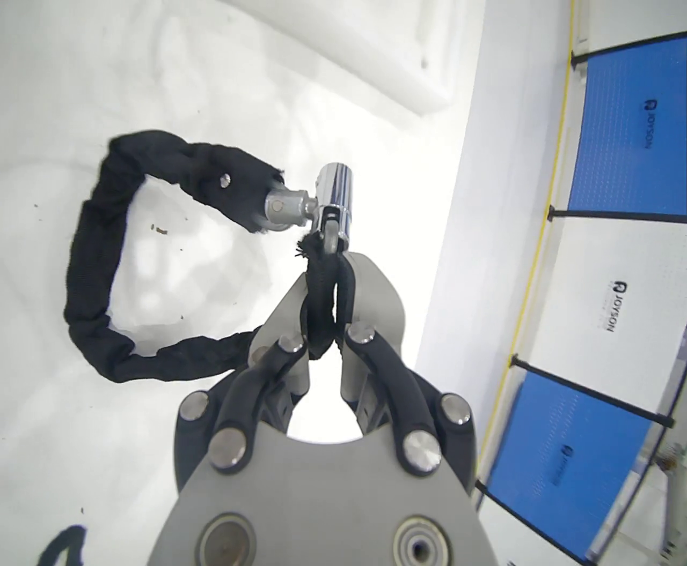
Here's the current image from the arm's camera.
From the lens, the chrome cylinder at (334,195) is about 12.2 cm away.
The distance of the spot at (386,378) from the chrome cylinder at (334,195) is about 8.5 cm.
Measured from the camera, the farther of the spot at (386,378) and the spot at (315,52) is the spot at (315,52).
